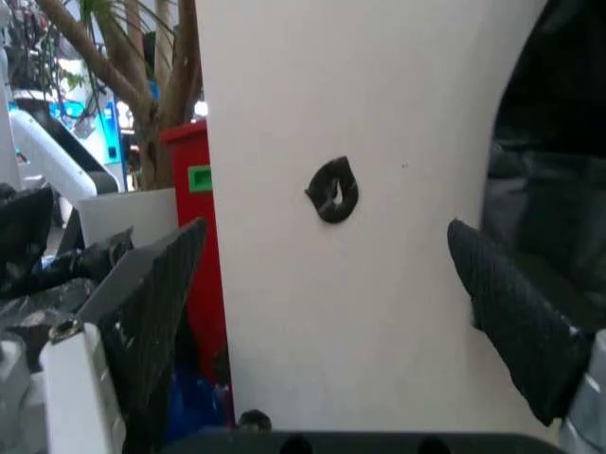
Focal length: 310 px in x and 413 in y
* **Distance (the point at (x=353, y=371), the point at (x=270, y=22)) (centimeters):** 38.2
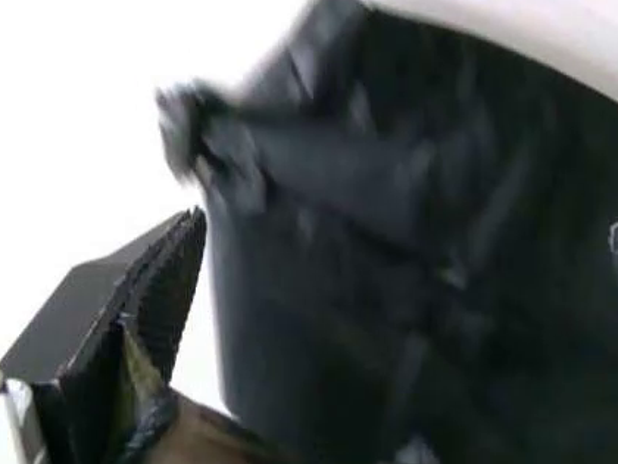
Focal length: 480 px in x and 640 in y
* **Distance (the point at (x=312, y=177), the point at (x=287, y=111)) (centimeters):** 4.6
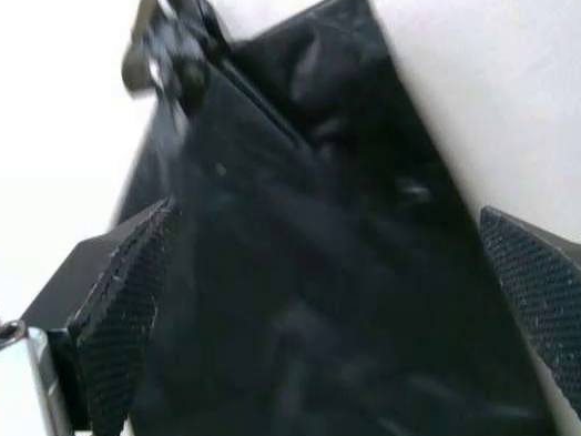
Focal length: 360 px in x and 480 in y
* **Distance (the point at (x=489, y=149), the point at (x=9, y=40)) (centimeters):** 63.4
